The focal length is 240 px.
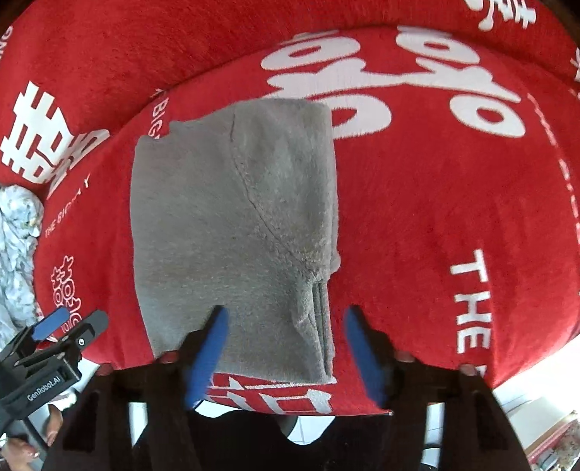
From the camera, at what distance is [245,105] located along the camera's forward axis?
212 millimetres

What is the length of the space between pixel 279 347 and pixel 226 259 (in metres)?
0.084

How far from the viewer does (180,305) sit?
0.194 meters

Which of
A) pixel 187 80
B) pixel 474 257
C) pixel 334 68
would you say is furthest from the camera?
pixel 187 80

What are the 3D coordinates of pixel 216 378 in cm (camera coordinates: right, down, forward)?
(-9.0, 17.5, 24.4)

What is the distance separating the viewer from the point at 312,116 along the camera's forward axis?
193mm

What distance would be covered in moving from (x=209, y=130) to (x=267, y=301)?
0.177 metres

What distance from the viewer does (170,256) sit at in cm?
19.7

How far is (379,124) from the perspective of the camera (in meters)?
0.214

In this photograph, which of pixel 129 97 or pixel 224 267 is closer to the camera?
pixel 224 267

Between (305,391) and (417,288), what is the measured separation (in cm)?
15.9

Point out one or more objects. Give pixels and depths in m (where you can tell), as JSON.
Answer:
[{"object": "patterned cloth", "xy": [5, 236]}, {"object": "red cover", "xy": [446, 198], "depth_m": 0.187}]

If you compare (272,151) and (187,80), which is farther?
(187,80)

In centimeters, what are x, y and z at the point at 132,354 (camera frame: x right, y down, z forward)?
(-26.1, 19.2, 29.3)

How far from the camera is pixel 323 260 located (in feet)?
0.558

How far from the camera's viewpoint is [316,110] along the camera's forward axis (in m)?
0.194

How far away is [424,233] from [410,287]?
0.050 meters

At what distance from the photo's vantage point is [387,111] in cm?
21.4
